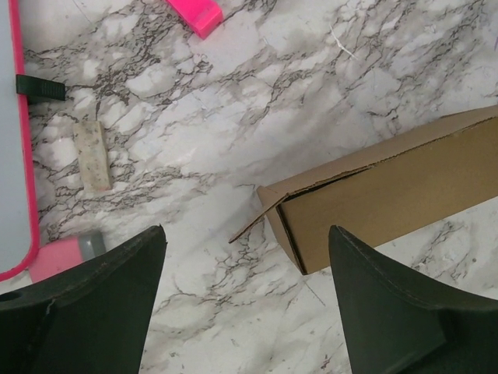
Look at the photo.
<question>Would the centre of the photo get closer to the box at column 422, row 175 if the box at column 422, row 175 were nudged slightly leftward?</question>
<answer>yes</answer>
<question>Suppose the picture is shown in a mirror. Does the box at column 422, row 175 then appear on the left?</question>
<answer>yes</answer>
